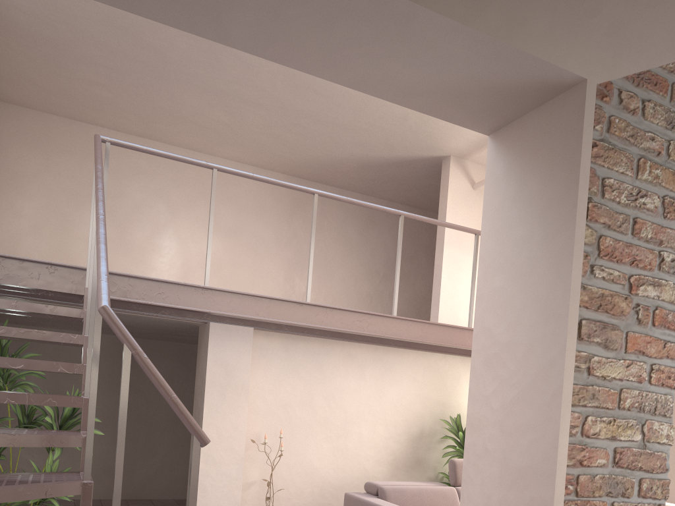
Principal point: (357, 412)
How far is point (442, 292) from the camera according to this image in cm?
671

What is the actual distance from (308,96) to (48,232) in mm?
3162

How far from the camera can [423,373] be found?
653 centimetres

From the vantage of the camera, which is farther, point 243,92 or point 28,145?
point 28,145

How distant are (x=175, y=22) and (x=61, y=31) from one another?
4.59m

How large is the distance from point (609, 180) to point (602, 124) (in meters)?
0.14

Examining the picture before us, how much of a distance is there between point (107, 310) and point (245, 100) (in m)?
4.28

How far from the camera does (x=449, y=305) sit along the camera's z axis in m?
6.77

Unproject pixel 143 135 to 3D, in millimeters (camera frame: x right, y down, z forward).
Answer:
(-2429, -3142, 6769)

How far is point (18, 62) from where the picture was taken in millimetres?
5417

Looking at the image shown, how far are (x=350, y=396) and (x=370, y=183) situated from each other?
321 cm

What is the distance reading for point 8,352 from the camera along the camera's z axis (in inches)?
191

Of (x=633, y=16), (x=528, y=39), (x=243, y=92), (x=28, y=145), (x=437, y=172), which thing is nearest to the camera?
(x=528, y=39)

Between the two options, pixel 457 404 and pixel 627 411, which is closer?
pixel 627 411

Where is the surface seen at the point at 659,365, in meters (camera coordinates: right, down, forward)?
(0.84, -0.13, 1.67)

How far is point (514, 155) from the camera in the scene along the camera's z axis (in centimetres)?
173

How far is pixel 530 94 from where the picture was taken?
1588mm

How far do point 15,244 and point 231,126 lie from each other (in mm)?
2605

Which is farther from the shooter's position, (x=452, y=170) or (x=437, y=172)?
(x=437, y=172)

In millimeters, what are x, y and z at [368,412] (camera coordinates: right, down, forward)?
(116, 2, 6245)

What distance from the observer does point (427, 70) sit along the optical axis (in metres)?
1.51

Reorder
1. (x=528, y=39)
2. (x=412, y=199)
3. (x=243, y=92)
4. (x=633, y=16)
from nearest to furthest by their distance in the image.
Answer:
(x=528, y=39) → (x=633, y=16) → (x=243, y=92) → (x=412, y=199)

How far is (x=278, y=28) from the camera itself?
1.39m
